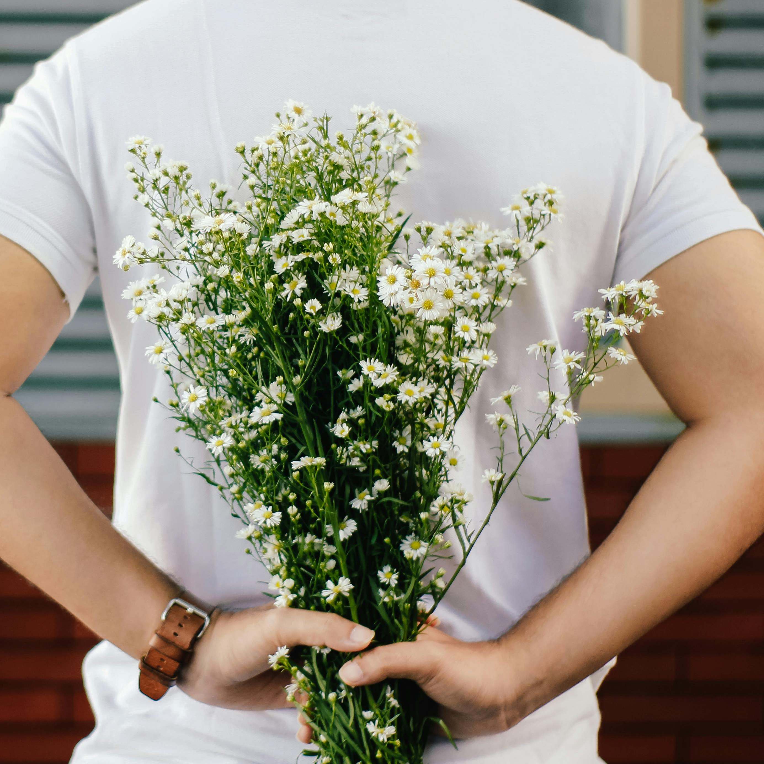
how far is it the wristwatch seen at (171, 646) to the point at (277, 73)
Answer in inches. Roughly is fine. 15 in
So how far is the point at (725, 545) from the point at (463, 10)? Answer in inches. Roughly is fine. 16 in
Give the depth of the wristwatch relative to the camera. Answer in inches. Roughly is fine. 30 in
Where along the depth axis is the point at (270, 440), counting from the camera? Answer in inches. Roughly is fine. 27 in
please estimate depth for the point at (463, 10)
Answer in inches. Roughly is fine. 30 in
